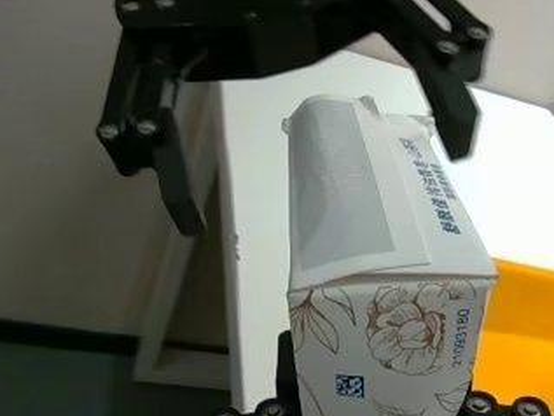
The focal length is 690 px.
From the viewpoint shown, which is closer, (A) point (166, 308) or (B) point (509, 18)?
(B) point (509, 18)

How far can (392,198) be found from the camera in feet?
0.45

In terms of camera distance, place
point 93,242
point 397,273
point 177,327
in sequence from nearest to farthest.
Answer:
point 397,273 → point 93,242 → point 177,327

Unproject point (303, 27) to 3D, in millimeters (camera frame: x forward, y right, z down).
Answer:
(200, 8, -51)

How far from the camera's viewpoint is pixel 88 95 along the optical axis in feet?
3.13

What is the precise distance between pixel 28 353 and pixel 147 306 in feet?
0.71

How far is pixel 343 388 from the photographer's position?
13.8 cm

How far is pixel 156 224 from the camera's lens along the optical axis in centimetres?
109.6

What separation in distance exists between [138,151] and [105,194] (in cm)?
89.1

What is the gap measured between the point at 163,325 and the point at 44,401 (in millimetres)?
224

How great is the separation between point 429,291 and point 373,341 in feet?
0.06

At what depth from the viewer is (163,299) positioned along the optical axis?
1.17m

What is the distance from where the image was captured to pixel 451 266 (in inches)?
4.81

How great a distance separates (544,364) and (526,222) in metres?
0.22

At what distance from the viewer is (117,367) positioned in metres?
1.22

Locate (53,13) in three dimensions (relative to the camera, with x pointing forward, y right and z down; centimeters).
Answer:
(88.6, -26.7, -23.3)

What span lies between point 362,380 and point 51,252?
3.448 feet

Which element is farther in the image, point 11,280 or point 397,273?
point 11,280

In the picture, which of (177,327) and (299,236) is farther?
(177,327)

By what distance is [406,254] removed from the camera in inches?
4.88

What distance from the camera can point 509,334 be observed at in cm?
56.4

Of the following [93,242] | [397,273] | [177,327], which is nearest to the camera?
[397,273]

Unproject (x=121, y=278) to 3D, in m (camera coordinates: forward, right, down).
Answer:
(1.165, -0.255, 0.119)
